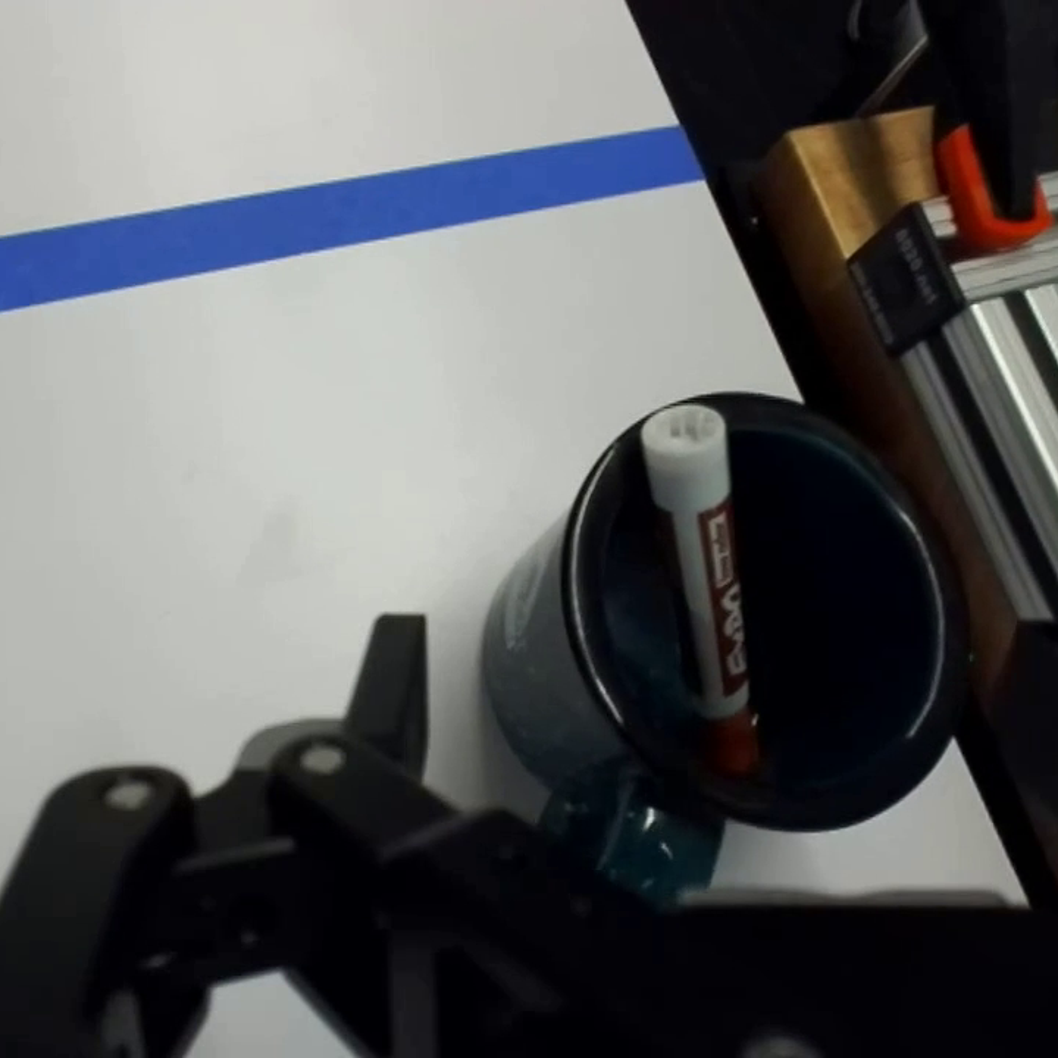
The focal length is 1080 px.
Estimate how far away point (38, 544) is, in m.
0.296
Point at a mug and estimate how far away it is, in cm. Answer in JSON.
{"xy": [848, 578], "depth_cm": 28.0}
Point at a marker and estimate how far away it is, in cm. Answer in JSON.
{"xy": [685, 431], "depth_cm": 24.5}
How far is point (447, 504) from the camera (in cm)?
33.0
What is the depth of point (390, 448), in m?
0.331
